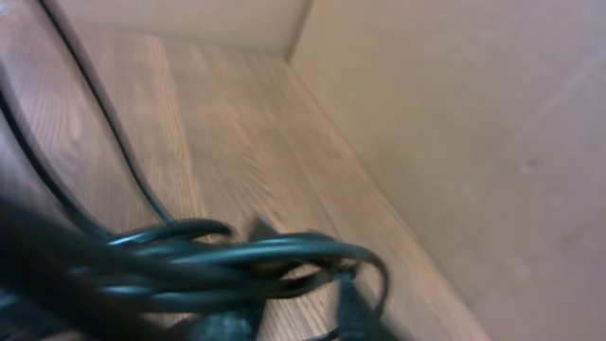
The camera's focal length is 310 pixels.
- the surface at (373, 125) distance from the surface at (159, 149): 43.9 centimetres
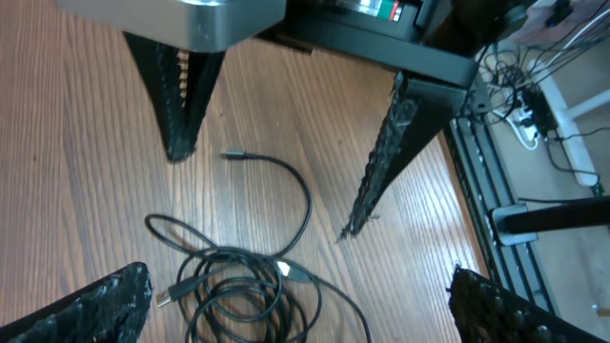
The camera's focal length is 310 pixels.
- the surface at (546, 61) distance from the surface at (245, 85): 163.3 centimetres
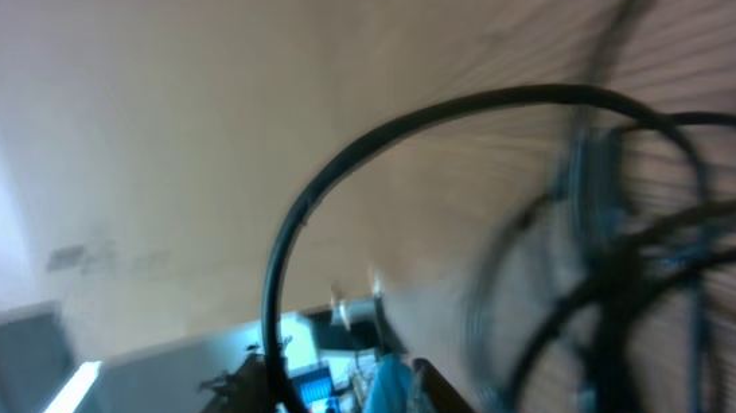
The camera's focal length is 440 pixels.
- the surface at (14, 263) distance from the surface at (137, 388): 253.5 centimetres
